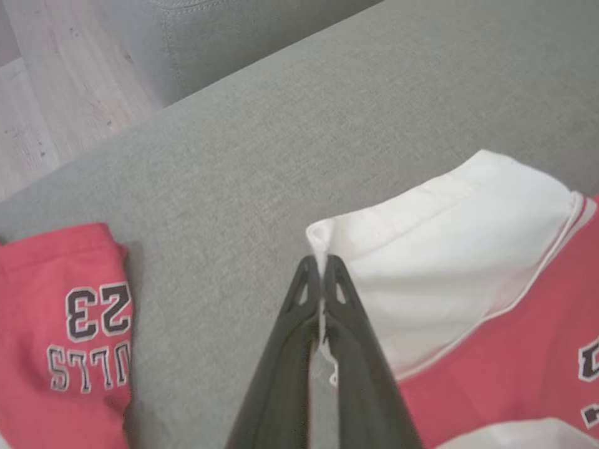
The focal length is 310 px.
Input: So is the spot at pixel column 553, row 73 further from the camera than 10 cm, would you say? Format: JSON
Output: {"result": true}
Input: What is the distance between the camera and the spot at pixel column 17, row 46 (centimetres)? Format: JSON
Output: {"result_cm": 84.3}
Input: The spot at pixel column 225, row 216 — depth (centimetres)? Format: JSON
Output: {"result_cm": 22.3}
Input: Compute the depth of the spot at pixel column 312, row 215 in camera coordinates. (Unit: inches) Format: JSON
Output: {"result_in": 8.5}
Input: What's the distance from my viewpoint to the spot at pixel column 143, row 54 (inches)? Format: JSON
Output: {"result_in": 16.9}
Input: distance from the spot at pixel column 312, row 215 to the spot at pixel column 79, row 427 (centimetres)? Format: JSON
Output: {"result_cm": 18.0}
